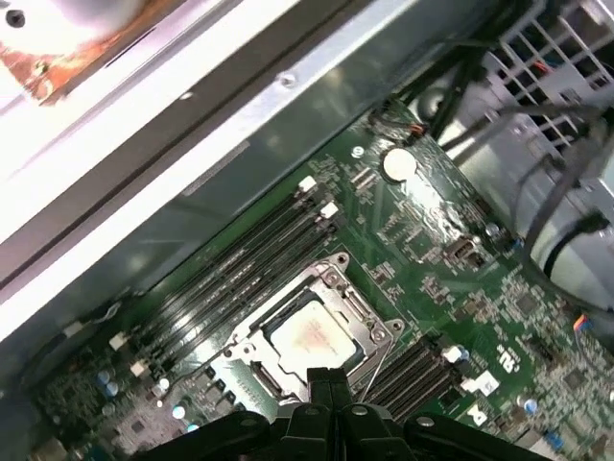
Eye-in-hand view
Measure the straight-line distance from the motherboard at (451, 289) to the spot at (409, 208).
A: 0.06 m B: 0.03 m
A: 0.06 m
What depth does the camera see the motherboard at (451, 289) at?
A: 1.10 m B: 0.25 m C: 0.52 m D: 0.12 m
B: 0.25 m
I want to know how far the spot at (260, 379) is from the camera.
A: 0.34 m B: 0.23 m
B: 0.23 m
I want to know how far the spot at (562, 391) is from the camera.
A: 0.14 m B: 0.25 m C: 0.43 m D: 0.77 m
B: 0.25 m
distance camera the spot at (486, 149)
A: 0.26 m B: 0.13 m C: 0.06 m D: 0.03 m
A: 0.26 m
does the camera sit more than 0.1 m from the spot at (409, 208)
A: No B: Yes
B: Yes
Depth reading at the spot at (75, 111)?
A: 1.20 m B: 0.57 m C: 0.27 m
C: 0.27 m
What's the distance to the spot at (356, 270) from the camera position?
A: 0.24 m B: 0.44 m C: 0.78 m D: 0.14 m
A: 0.24 m
